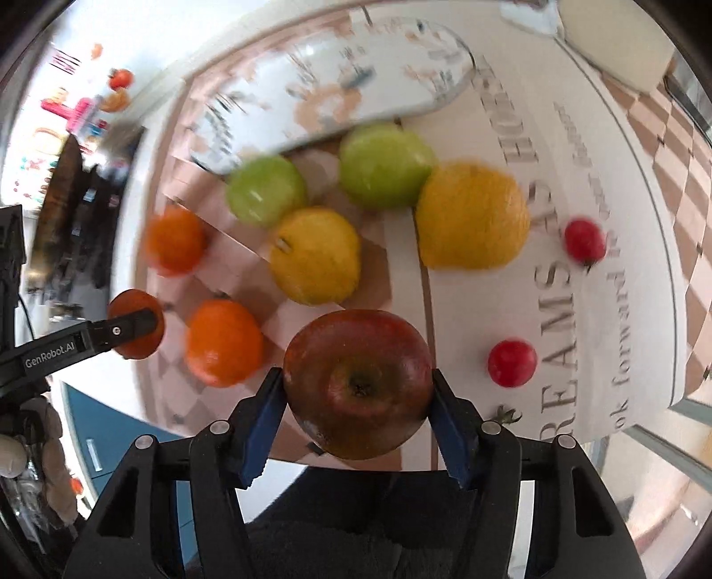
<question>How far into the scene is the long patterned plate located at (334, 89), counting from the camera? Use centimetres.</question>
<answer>approx. 18.7 cm</answer>
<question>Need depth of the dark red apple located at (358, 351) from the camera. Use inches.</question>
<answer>approx. 3.6 in</answer>
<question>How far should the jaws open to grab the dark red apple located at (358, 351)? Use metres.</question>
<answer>approx. 0.053 m</answer>
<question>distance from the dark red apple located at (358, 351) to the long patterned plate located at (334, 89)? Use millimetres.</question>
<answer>approx. 225 mm</answer>
